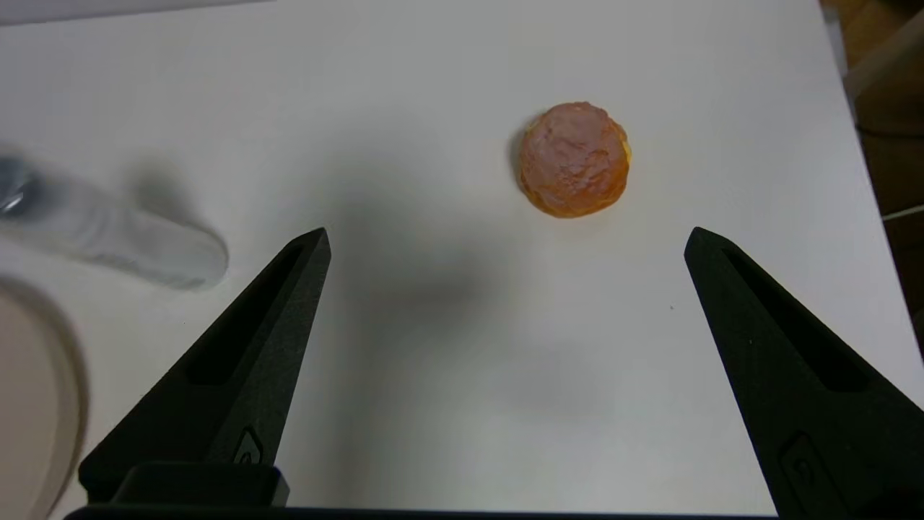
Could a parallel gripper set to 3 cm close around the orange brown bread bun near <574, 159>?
no
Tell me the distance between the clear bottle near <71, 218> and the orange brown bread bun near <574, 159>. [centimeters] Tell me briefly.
Roughly 26.7 cm.
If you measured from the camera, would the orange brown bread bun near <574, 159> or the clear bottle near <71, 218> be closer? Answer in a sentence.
It's the clear bottle.
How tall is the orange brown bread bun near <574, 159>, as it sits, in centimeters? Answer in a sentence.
It stands 5.9 cm high.
